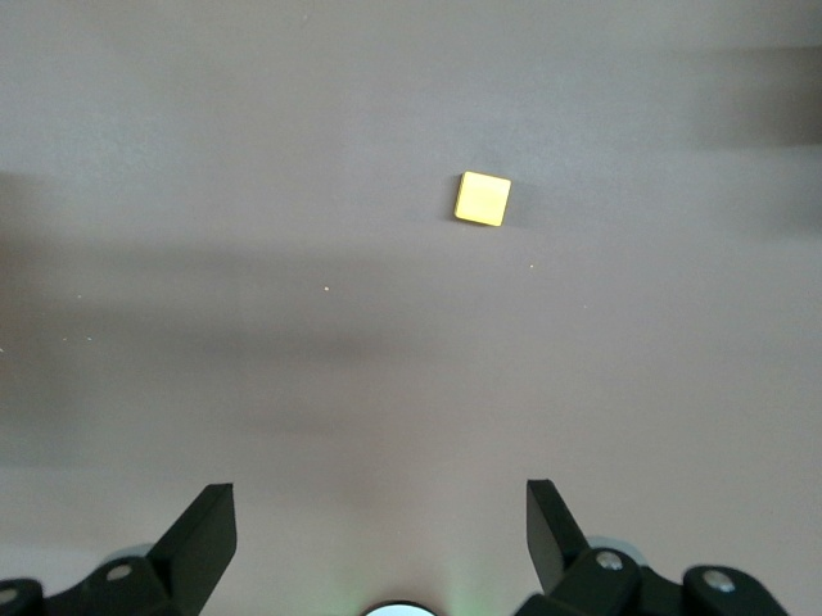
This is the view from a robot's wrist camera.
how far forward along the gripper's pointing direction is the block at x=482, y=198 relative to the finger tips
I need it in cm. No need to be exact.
39 cm
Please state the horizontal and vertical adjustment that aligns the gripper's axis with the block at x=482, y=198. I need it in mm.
right 87 mm, up 136 mm
